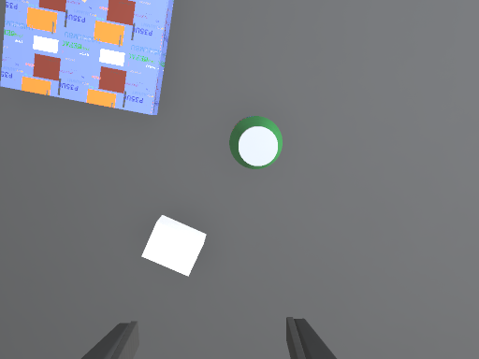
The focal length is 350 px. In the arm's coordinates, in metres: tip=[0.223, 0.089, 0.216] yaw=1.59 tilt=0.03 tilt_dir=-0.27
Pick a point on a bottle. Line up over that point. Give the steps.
Bottle: at (255, 142)
Where the gripper would land: (230, 185)
Error right in the image ≈ 0.023 m
Error up in the image ≈ 0.056 m
Image right, in the arm's axes = (cos(yaw), sin(yaw)) = (cos(1.59), sin(1.59)) = (-0.019, 1.000)
Image up, in the arm's axes = (-sin(yaw), cos(yaw)) = (-1.000, -0.019)
Move = error right × image right + error up × image up = 0.023 × (-0.019, 1.000) + 0.056 × (-1.000, -0.019) = (-0.056, 0.022) m
Target = tip + move = (0.223, 0.089) + (-0.056, 0.022) = (0.167, 0.111) m
Length of the move = √((-0.056)² + 0.022²) = 0.060 m
Lined up before moving (within 0.02 m)? 0.060 ≥ 0.02, so no
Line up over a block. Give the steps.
Block: at (174, 245)
Where the gripper would land: (230, 185)
Error right in the image ≈ -0.060 m
Error up in the image ≈ -0.058 m
Image right, in the arm's axes = (cos(yaw), sin(yaw)) = (cos(1.59), sin(1.59)) = (-0.019, 1.000)
Image up, in the arm's axes = (-sin(yaw), cos(yaw)) = (-1.000, -0.019)
Move = error right × image right + error up × image up = -0.060 × (-0.019, 1.000) + (-0.058) × (-1.000, -0.019) = (0.059, -0.059) m
Target = tip + move = (0.223, 0.089) + (0.059, -0.059) = (0.282, 0.030) m
Length of the move = √(0.059² + (-0.059)²) = 0.083 m
Lined up before moving (within 0.02 m)? 0.083 ≥ 0.02, so no
